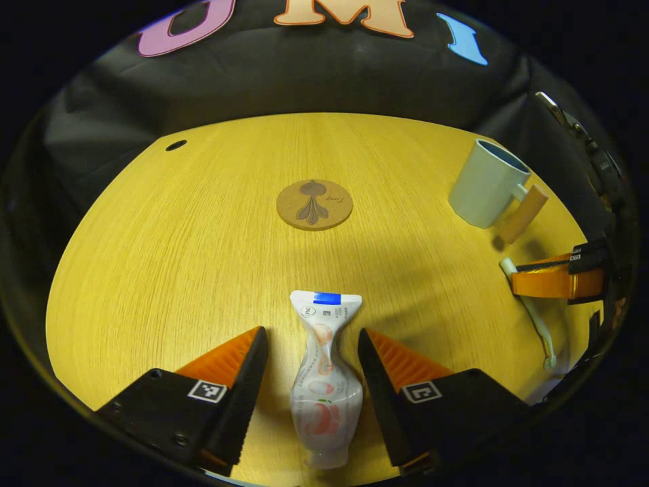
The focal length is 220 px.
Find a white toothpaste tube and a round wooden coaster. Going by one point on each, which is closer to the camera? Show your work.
White toothpaste tube: at (328, 387), depth ~ 10.0 cm
Round wooden coaster: at (316, 203), depth ~ 21.1 cm
Comparison: 10.0 < 21.1
Closer to the camera: white toothpaste tube
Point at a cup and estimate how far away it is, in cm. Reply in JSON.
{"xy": [472, 205], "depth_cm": 18.8}
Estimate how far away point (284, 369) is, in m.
0.12
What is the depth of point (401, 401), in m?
0.06
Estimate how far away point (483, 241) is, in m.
0.19
